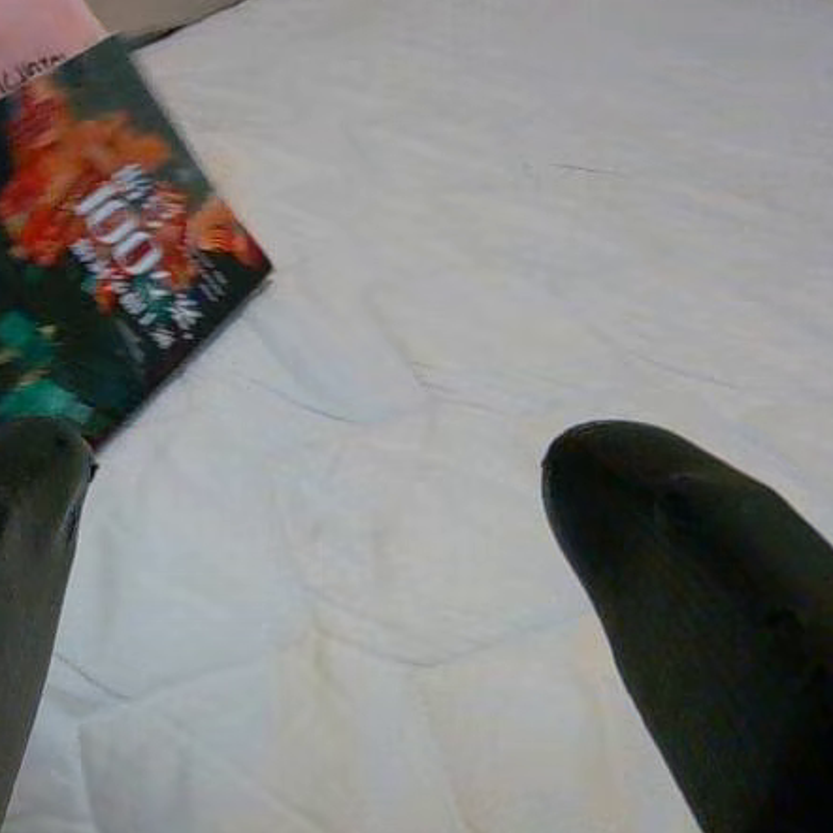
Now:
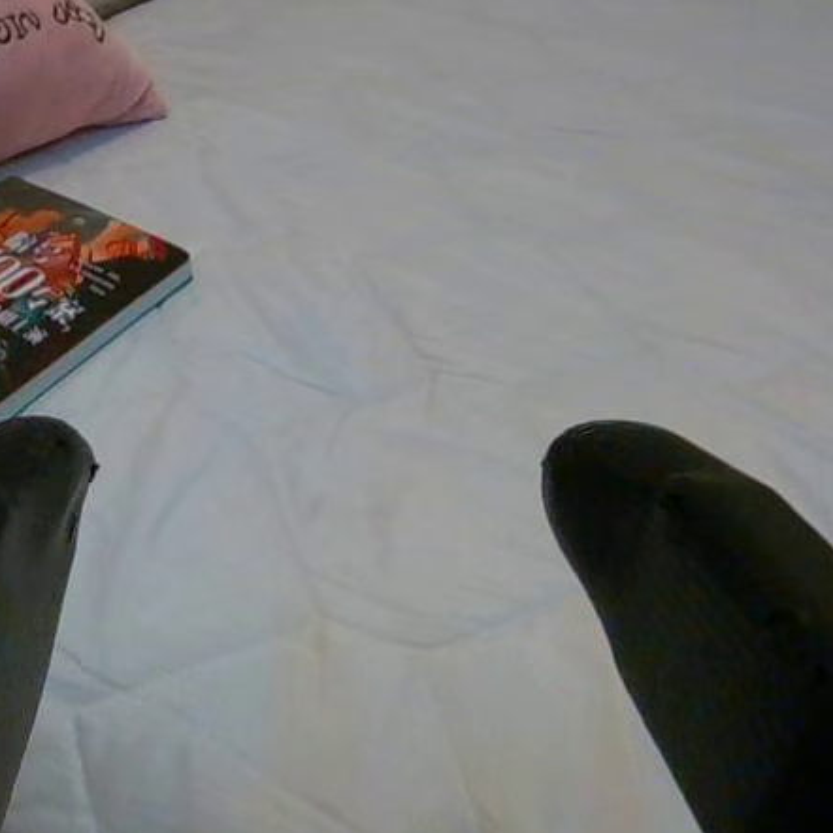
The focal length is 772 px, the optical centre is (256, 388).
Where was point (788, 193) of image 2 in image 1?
[784, 234]
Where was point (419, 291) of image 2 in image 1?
[422, 321]
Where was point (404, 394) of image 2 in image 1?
[405, 421]
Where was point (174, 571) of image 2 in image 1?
[178, 587]
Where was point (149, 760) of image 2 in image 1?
[150, 769]
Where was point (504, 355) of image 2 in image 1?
[503, 385]
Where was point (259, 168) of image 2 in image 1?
[269, 198]
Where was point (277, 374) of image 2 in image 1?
[283, 398]
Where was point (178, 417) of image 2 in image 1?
[185, 438]
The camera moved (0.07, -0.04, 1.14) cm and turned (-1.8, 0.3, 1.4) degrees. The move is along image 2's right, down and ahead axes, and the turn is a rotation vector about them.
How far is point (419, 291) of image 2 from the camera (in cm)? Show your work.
In image 1: (422, 321)
Lens distortion: small
Without the rotation = (422, 321) rotated by (1.8, -0.3, -1.4) degrees = (416, 293)
Parallax in x = 416 - 419 = -3 px, too small to triangulate
Estimated depth ~ 39.1 cm
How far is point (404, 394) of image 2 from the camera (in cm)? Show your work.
In image 1: (405, 421)
Lens distortion: small
Without the rotation = (405, 421) rotated by (1.8, -0.3, -1.4) degrees = (401, 393)
Parallax in x = 401 - 404 = -3 px, too small to triangulate
Estimated depth ~ 33.9 cm
